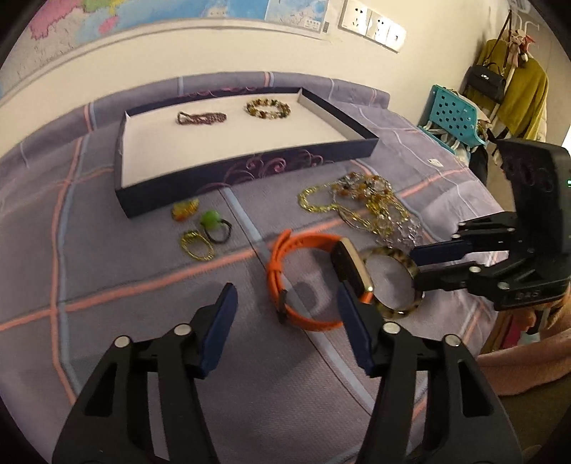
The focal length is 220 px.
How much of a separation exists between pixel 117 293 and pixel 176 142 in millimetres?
178

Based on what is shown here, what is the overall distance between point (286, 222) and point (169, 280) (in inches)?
3.84

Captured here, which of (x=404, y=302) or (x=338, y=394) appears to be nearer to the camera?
(x=338, y=394)

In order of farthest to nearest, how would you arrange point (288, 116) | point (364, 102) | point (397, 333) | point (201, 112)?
point (364, 102) > point (288, 116) > point (201, 112) > point (397, 333)

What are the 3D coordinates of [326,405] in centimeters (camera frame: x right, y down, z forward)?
(2.3, 9.8, 9.3)

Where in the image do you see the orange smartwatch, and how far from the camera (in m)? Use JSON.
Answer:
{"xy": [303, 278], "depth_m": 0.145}

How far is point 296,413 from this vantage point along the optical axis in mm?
88

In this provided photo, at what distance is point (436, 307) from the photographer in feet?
0.48

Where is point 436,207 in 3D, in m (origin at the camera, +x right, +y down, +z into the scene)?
(0.194, -0.029, 0.235)

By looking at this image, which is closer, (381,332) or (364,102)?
(381,332)

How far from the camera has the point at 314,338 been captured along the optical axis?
120 mm

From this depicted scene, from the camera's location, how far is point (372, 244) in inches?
6.94

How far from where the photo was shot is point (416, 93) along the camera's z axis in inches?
23.80

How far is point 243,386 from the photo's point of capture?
0.310 ft

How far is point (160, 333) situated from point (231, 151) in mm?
187

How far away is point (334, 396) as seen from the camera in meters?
0.10

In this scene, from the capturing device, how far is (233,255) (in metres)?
0.14

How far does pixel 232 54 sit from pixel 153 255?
14.69 inches
